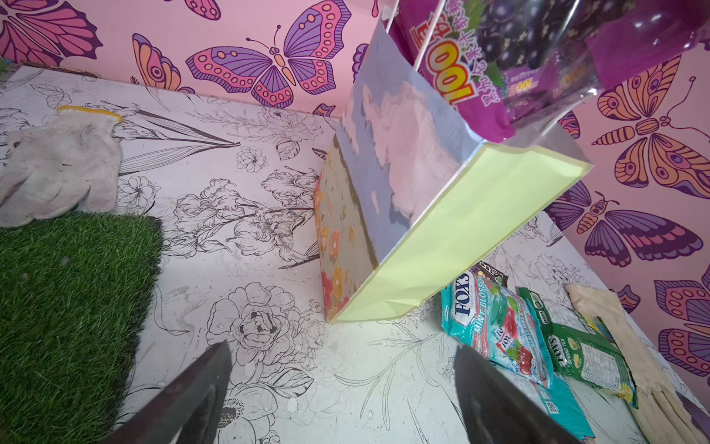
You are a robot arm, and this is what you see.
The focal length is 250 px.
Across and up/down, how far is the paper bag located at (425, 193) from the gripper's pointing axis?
Right: 5.3 cm and up: 2.9 cm.
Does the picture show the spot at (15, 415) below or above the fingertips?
Below.
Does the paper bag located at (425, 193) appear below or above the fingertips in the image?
Above.
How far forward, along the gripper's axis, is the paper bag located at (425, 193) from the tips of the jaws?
8.7 cm.
